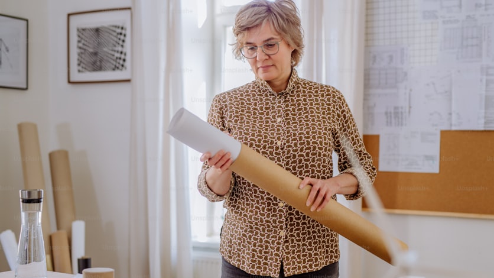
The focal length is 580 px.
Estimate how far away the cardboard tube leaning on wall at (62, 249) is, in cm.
348.0
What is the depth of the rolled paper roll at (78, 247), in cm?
360.5
